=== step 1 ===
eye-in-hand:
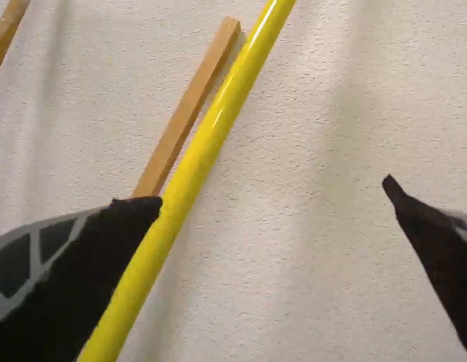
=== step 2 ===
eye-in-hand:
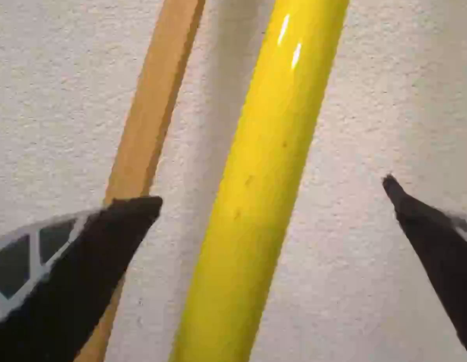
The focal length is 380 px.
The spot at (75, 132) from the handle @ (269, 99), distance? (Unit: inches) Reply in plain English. Somewhere around 9 inches.
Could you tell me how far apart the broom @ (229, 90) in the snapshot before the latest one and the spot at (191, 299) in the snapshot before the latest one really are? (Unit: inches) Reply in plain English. roughly 10 inches
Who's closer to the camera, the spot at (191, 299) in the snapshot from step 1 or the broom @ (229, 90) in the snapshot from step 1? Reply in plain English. The closer one is the broom @ (229, 90) in the snapshot from step 1.
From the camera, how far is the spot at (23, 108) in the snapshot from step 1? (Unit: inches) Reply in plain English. I'd say 20 inches.
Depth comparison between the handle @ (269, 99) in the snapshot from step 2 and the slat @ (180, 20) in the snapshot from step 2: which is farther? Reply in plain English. The slat, I'd say.
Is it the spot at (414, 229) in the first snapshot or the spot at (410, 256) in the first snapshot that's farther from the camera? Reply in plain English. It would be the spot at (410, 256) in the first snapshot.
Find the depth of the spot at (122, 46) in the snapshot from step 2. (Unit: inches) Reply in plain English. About 10 inches.
